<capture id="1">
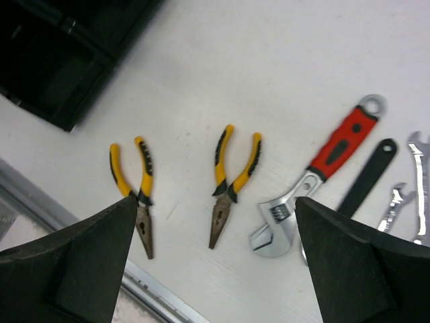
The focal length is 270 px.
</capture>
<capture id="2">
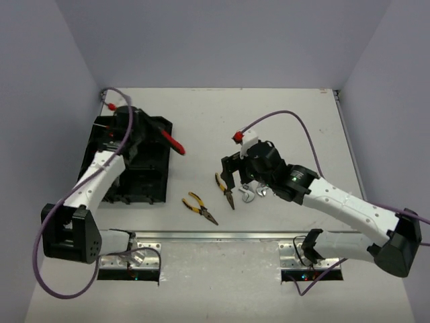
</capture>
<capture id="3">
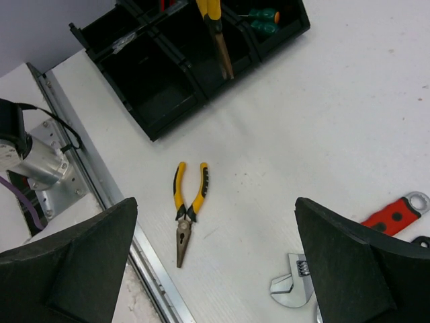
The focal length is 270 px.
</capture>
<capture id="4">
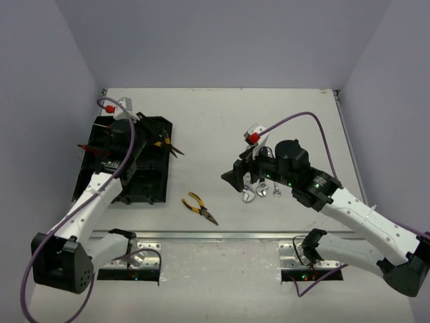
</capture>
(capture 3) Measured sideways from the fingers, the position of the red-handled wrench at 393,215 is 24 centimeters right.
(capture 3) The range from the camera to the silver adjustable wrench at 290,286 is 35 centimeters.
